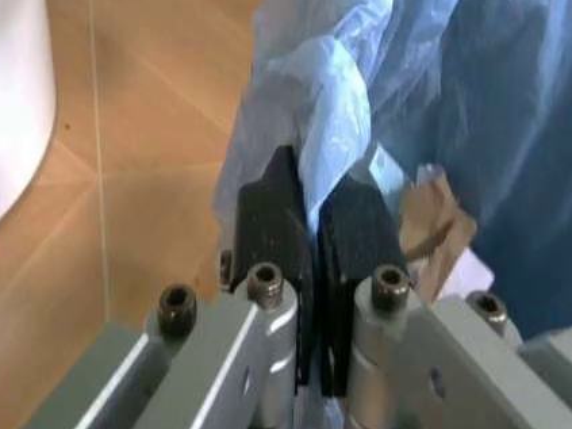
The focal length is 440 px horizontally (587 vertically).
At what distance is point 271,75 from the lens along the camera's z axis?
5.32 inches

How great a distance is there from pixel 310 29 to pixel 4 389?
0.425 m

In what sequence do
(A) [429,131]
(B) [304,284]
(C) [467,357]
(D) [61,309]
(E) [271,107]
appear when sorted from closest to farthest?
(C) [467,357] → (B) [304,284] → (E) [271,107] → (A) [429,131] → (D) [61,309]

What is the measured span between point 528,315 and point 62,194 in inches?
18.44

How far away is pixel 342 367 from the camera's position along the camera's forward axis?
0.102 meters

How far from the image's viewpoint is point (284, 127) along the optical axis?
0.428 feet

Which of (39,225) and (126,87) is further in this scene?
(126,87)

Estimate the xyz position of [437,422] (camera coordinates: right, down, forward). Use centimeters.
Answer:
(2.6, 2.7, 8.0)

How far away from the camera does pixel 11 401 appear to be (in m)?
0.412

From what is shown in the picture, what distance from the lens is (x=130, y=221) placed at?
1.682 feet

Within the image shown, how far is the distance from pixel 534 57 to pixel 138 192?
0.441m

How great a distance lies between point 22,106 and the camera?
1.409ft

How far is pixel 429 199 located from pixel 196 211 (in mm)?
335

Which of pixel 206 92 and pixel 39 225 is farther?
pixel 206 92

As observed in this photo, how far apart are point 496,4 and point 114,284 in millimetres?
425

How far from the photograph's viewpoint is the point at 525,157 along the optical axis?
239 millimetres

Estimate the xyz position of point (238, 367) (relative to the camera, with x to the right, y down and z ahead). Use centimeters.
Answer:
(-0.8, 1.9, 7.6)

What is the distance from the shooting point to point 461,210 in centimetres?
27.3

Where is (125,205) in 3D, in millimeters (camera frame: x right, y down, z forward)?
(-192, -9, 518)

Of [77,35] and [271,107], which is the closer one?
[271,107]

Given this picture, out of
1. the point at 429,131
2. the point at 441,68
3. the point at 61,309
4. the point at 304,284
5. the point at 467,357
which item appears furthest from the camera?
the point at 61,309

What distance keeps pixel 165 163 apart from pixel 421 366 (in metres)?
0.510

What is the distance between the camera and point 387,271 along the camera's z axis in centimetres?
9.3
